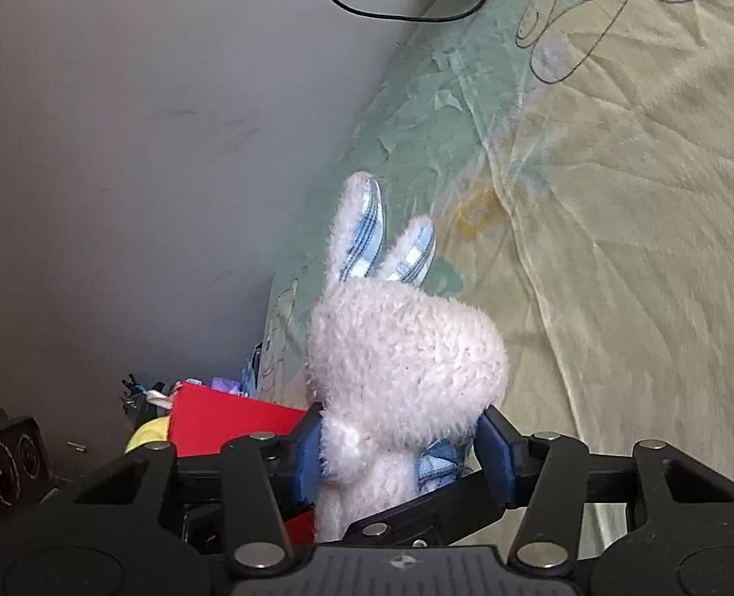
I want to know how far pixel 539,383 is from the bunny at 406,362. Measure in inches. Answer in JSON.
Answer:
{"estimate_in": 4}
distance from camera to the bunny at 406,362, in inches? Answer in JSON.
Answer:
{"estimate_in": 5}
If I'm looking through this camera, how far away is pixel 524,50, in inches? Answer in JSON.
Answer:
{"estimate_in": 10}
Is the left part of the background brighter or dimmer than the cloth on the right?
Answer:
Dimmer than the cloth
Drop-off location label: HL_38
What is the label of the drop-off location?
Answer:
HL_38
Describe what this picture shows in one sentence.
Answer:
A black gripper with blue pads holds a fluffy white toy rabbit with plaid-lined ears in front of a wrinkled green and beige cloth and a plain gray area.
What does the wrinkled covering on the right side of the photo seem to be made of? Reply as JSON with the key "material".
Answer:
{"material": "fabric"}
